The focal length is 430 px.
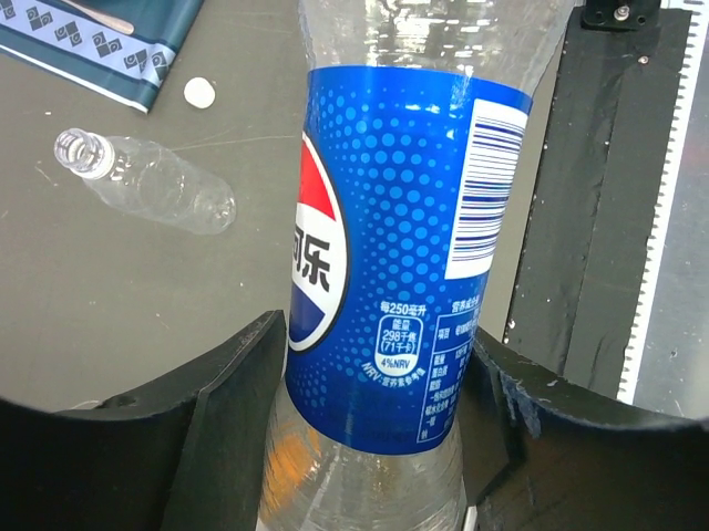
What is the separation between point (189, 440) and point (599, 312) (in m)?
0.44

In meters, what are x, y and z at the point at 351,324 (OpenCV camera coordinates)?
(-0.002, 0.011, 0.085)

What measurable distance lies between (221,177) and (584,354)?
1.408 ft

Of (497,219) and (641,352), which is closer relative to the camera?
(497,219)

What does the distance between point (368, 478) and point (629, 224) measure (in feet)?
1.42

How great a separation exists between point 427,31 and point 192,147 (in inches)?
19.19

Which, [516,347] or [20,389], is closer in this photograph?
[516,347]

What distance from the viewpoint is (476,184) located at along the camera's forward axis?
0.259 feet

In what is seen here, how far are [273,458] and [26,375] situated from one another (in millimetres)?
565

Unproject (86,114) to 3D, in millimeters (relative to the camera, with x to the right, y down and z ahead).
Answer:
(-335, -186, 525)

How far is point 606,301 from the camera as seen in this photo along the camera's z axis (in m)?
0.42

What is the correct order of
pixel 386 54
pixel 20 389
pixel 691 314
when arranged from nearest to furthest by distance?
pixel 386 54 → pixel 691 314 → pixel 20 389

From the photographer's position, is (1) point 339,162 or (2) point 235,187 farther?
(2) point 235,187

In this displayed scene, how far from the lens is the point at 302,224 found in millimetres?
92

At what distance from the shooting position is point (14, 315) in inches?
20.61

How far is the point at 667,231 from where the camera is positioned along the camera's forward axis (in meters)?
0.42

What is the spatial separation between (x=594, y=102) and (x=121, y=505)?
507 mm

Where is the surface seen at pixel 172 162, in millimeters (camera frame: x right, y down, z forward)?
(-160, -89, 366)

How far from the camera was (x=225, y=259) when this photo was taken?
1.598 ft

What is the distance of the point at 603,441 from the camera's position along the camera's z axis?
0.05m

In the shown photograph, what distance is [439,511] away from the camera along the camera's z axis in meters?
0.10

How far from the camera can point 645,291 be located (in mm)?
417

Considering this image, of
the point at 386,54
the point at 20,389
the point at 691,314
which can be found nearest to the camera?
the point at 386,54
